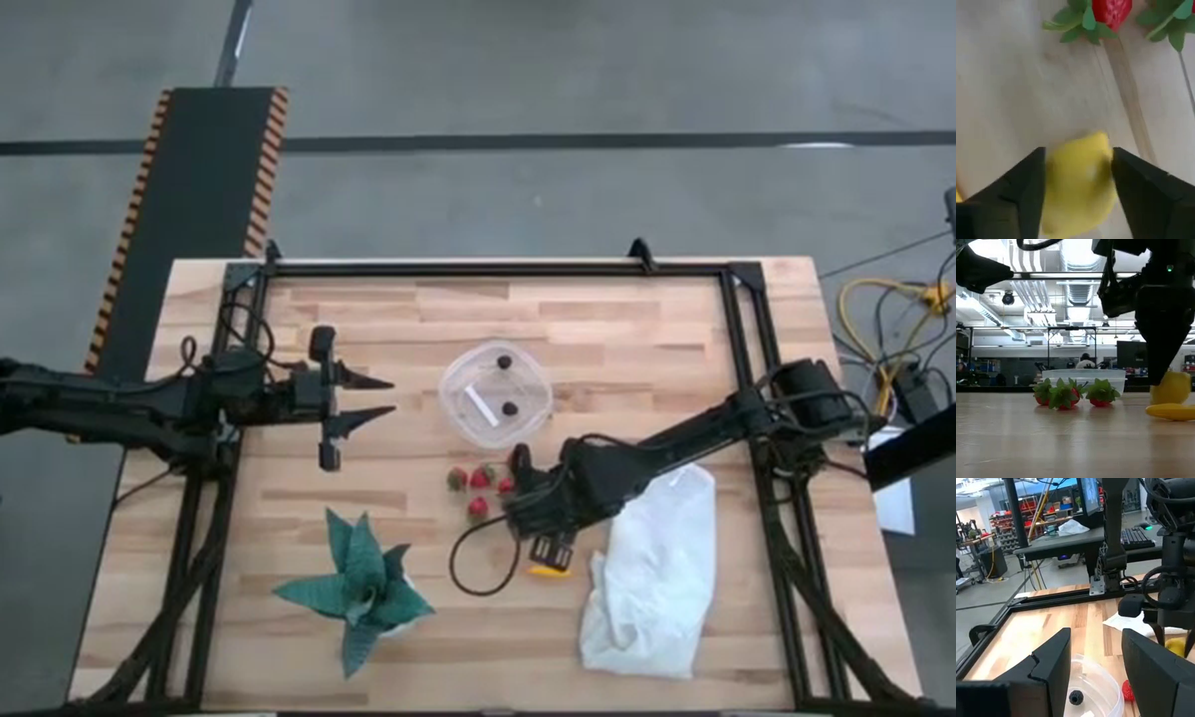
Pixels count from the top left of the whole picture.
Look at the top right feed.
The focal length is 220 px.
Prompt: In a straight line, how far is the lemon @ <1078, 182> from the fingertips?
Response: approximately 13 mm

